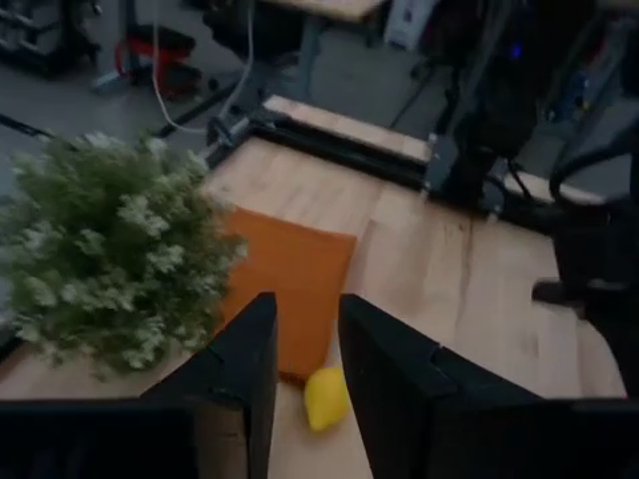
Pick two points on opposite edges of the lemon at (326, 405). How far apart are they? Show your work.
Physical size ≈ 5.1 cm
Edge pixels: (319, 367), (331, 427)
Apparent size = √((331 − 319)² + (427 − 367)²) = 61 px
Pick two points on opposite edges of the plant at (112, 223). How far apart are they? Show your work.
Physical size ≈ 17.1 cm
Edge pixels: (111, 137), (116, 372)
Apparent size = √((116 − 111)² + (372 − 137)²) = 235 px
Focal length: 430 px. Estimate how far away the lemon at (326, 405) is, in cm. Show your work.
Distance from the camera = focal length × physical size ÷ apparent size = 430 × 5.1 ÷ 61 = 36.0 cm
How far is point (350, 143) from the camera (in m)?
0.770
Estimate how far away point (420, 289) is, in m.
0.534
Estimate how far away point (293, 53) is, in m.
2.613
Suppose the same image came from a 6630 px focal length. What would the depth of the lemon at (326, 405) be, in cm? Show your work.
Distance from the camera = focal length × physical size ÷ apparent size = 6630 × 5.1 ÷ 61 = 554.3 cm
